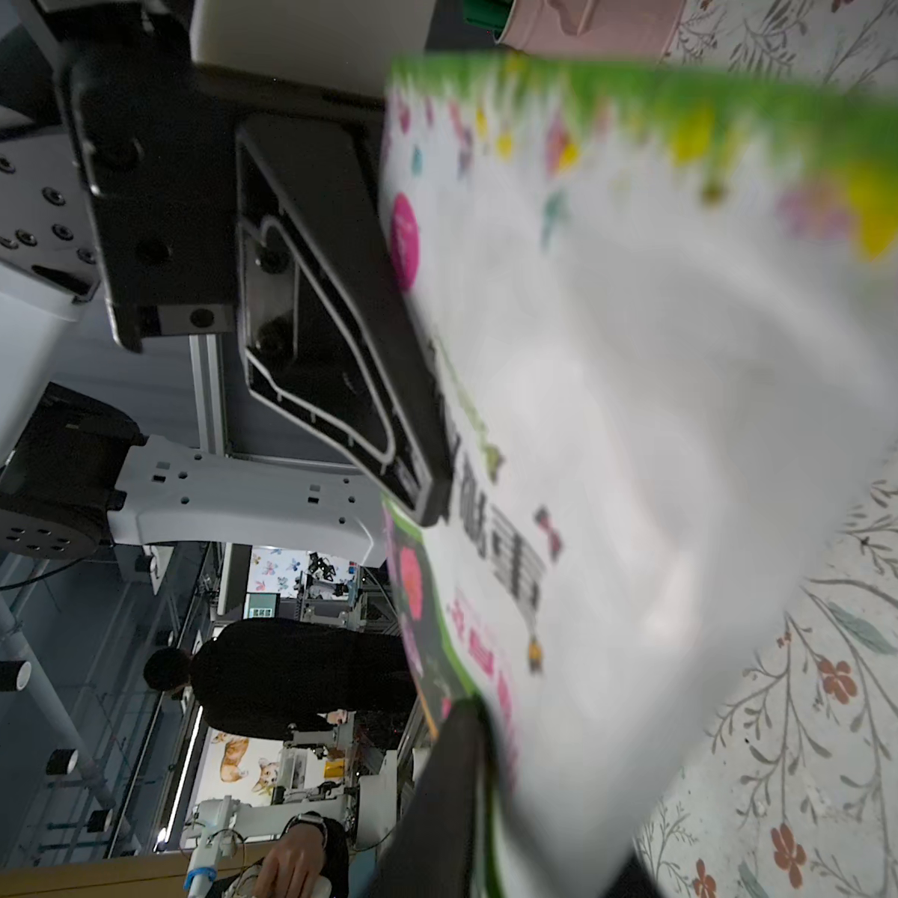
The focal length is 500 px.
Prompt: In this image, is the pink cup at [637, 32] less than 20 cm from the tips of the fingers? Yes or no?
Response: No

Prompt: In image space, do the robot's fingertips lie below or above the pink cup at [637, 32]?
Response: Below

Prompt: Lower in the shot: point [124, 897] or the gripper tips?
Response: Point [124, 897]

